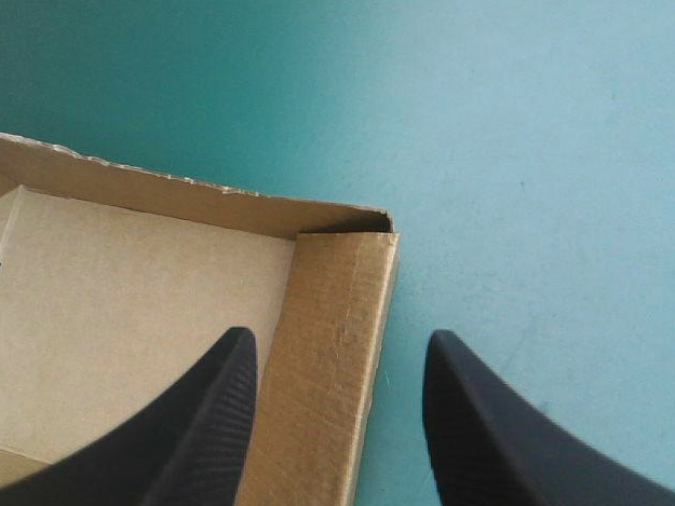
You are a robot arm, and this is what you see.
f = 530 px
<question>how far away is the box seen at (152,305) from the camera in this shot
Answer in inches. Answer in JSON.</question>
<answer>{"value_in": 13.7}</answer>
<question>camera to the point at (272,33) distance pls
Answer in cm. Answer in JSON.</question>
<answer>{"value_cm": 39.2}</answer>
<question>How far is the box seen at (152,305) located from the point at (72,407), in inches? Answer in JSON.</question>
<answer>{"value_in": 3.0}</answer>
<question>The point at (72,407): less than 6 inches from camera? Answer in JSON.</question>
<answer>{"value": false}</answer>
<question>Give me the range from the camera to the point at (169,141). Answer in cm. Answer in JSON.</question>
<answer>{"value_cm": 38.3}</answer>
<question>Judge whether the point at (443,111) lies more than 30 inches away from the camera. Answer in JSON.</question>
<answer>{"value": false}</answer>
